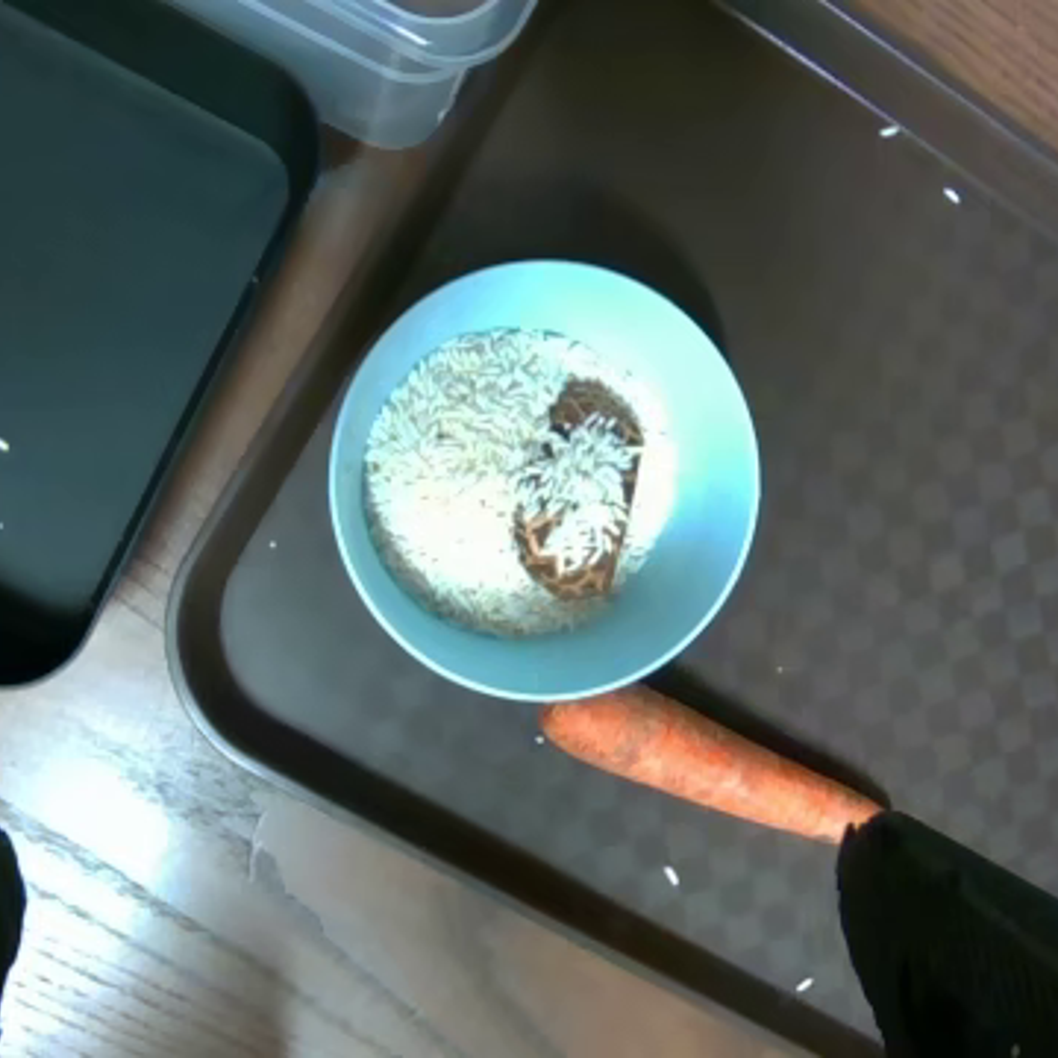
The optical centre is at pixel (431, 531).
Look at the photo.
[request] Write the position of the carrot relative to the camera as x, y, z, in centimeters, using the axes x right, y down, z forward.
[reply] (6.0, 6.0, 28.6)
